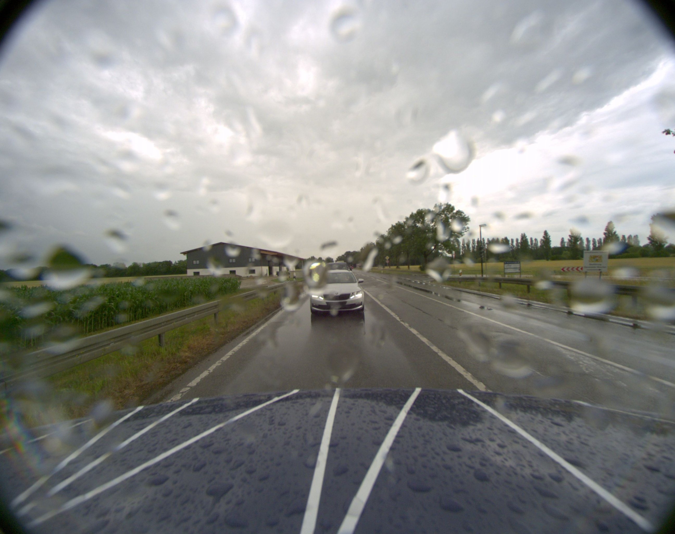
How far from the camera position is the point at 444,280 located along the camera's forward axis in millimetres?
21286

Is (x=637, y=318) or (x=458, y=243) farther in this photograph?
(x=458, y=243)

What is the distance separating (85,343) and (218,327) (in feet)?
19.7

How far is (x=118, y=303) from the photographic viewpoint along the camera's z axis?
12.7 metres

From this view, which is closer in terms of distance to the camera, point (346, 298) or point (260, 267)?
point (346, 298)

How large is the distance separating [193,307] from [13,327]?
8.03 meters

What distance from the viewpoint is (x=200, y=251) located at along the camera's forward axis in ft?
230

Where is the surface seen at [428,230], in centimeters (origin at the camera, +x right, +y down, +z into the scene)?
(1630, -711, 4310)

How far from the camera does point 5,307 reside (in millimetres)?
8346

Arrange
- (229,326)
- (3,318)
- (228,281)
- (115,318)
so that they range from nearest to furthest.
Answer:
(229,326)
(3,318)
(115,318)
(228,281)

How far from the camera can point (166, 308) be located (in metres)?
14.2

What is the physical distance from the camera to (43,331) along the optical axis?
27.7 ft

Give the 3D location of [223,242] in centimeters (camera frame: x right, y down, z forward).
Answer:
(-3386, -799, 6956)

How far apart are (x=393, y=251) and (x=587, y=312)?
180ft

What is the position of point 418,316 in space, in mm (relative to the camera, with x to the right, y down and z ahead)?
(2500, 1484, 7457)

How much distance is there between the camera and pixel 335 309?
7132mm

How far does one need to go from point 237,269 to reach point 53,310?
213ft

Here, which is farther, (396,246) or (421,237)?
(396,246)

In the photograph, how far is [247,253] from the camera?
70.2 meters

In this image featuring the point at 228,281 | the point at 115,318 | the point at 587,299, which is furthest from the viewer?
the point at 228,281

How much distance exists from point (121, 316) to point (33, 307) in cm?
283

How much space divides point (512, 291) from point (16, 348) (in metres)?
21.8

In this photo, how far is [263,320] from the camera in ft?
25.1
